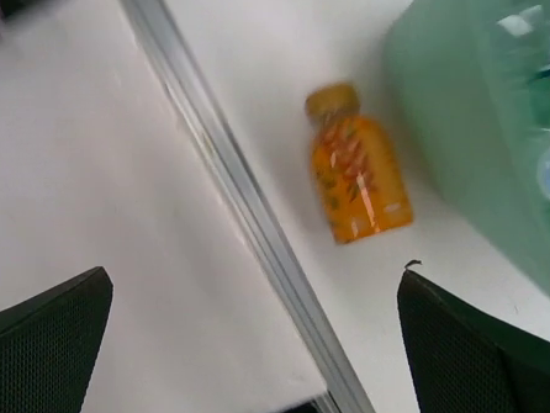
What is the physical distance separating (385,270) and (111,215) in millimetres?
246

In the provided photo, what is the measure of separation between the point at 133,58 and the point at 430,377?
1.160ft

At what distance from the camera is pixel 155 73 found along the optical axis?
0.395m

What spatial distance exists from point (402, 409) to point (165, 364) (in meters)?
0.230

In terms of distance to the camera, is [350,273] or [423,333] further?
[350,273]

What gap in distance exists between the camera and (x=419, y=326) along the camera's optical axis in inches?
4.95

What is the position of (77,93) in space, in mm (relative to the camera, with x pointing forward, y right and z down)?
(401, -164, -94)

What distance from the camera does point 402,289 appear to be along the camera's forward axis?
146mm

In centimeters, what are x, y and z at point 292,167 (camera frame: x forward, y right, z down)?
(40.9, 1.5, -3.3)

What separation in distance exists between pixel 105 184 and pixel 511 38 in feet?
1.058

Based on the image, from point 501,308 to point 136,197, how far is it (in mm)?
337

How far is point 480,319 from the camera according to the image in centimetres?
10.2

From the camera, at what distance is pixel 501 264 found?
0.417m

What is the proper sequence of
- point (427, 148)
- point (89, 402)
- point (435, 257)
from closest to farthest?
point (427, 148)
point (435, 257)
point (89, 402)

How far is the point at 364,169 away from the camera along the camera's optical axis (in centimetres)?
34.1

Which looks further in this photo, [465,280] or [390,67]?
[465,280]

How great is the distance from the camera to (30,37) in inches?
15.42

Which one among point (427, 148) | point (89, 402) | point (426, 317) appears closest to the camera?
point (426, 317)

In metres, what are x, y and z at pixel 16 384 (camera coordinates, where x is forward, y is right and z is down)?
(0.095, -0.052, 0.036)

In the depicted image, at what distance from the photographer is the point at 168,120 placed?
40.2cm

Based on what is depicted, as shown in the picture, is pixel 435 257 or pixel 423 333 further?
pixel 435 257

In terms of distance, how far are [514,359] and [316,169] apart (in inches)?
11.32

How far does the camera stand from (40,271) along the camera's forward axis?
0.439m
